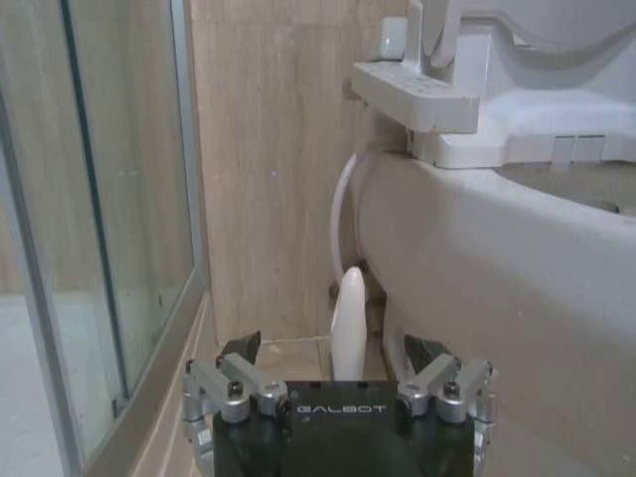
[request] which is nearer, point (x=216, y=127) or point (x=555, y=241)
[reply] point (x=555, y=241)
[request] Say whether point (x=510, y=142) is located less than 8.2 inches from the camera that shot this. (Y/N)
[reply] N
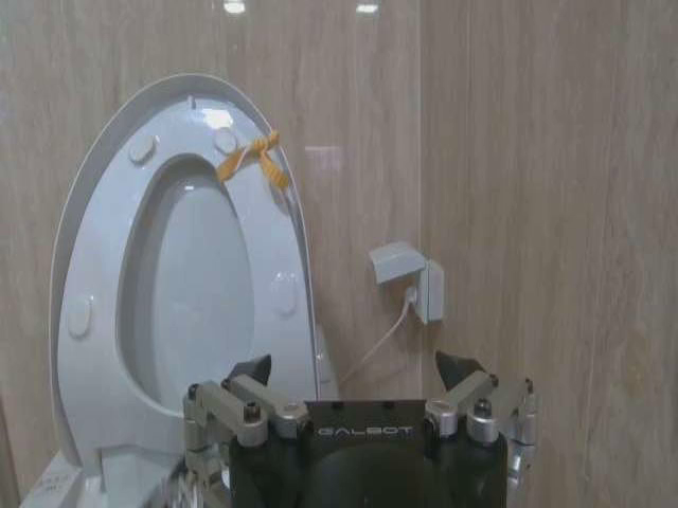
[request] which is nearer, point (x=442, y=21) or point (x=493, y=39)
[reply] point (x=493, y=39)
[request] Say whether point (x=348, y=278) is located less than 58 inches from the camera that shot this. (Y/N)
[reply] Y
